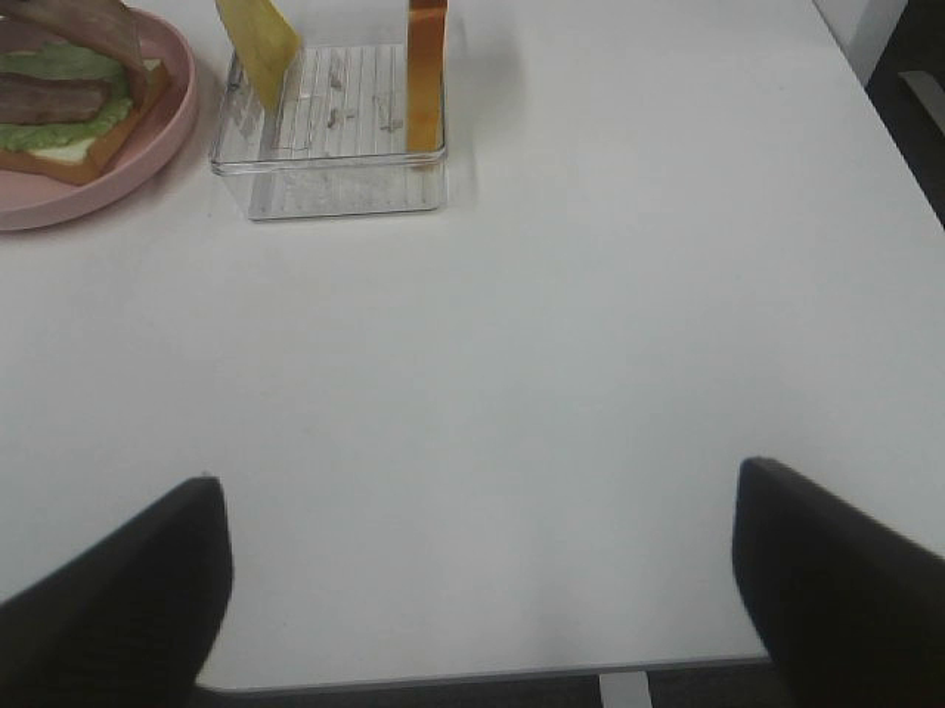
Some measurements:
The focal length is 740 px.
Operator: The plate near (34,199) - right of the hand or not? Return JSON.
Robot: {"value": false}
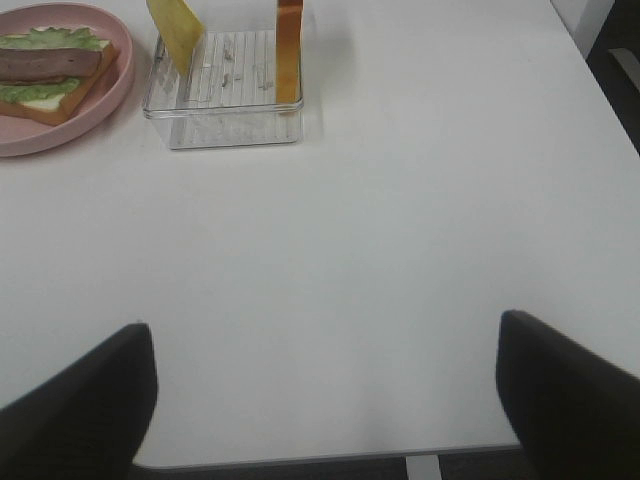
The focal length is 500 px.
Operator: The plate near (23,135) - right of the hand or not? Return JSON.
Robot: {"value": false}
